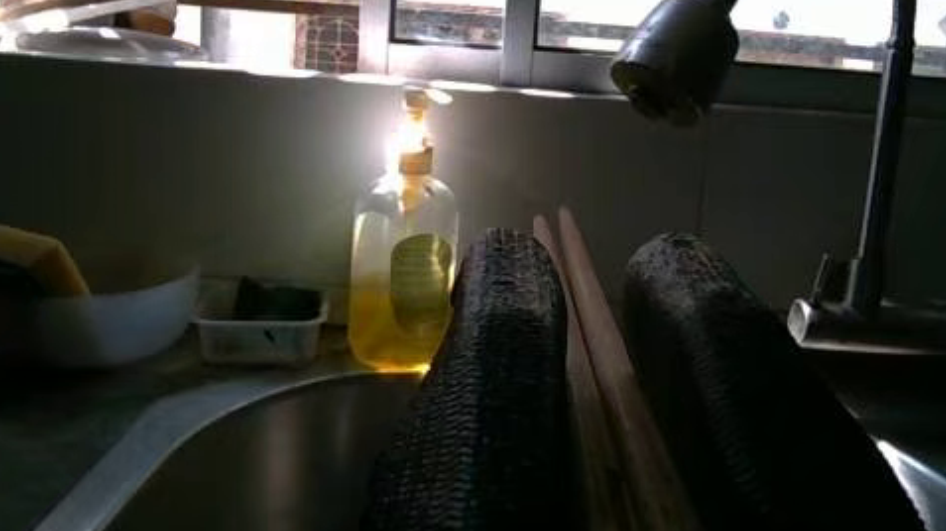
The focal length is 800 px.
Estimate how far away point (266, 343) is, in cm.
52.5
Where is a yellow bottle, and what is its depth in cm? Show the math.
Pixel: (405, 216)
Edges: (396, 368), (415, 90)
Apparent size = √((415 − 396)² + (368 − 90)²) = 279 px
Real size ≈ 19.0 cm
Distance from the camera = focal length × real size / apparent size = 800 × 19.0 / 279 = 54.5 cm
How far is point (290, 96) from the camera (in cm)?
58.5
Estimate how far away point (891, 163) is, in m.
0.504
